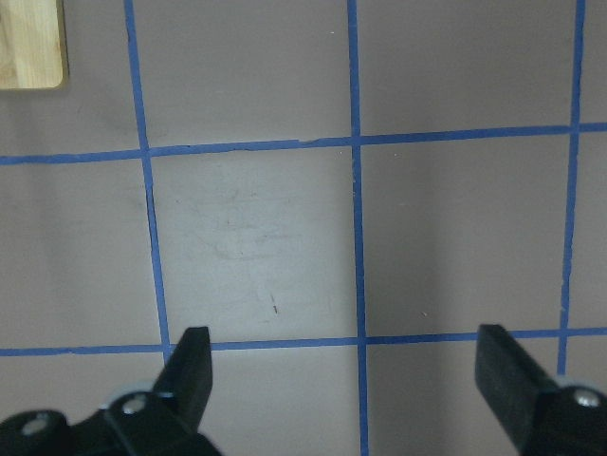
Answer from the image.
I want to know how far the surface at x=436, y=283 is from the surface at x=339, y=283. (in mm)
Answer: 114 millimetres
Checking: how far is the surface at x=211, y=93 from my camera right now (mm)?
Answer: 489 millimetres
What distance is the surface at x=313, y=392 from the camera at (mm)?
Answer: 547 millimetres
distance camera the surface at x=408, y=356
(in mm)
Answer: 535 millimetres
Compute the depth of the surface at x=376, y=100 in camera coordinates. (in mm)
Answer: 485 millimetres
